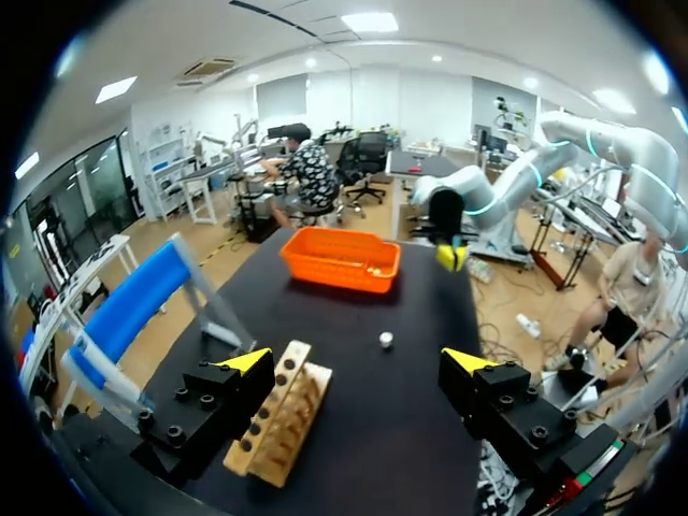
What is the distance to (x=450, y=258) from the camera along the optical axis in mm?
332

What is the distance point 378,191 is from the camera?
10.378 ft

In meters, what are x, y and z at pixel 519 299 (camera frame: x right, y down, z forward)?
(1.377, 0.252, 1.547)

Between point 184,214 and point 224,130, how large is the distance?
2448mm

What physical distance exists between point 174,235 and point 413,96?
16.823ft

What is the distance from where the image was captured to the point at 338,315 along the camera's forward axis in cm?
51.4

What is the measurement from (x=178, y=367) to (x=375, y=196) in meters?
2.954

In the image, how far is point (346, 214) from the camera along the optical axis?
8.911 feet

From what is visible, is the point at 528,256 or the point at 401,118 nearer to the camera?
the point at 528,256

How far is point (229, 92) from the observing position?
3.621 meters

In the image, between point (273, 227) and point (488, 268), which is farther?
point (273, 227)

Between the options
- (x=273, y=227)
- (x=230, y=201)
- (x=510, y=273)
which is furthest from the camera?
(x=230, y=201)

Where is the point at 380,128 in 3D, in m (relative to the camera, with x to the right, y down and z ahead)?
(0.456, -2.624, 3.659)

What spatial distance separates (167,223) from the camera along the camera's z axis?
296.1cm

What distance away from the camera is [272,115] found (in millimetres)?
4581

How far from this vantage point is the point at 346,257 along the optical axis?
0.674m

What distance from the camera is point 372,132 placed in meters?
2.881

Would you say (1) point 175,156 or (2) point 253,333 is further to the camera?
(1) point 175,156

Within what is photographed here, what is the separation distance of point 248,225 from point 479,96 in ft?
16.589

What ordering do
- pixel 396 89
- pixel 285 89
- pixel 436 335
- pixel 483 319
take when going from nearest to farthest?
pixel 436 335
pixel 483 319
pixel 396 89
pixel 285 89

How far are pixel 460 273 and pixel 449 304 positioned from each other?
14.7 centimetres

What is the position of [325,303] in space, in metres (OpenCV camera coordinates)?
(-0.073, 0.083, 0.544)

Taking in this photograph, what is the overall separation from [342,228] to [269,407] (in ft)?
7.439
